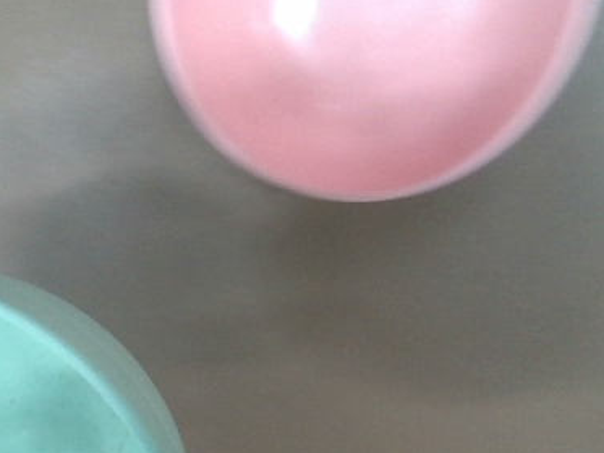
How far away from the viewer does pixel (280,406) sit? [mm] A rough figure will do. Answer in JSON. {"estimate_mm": 315}
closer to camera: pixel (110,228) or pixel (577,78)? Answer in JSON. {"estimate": "pixel (577,78)"}
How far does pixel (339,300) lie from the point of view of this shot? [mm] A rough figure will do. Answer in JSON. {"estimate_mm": 292}
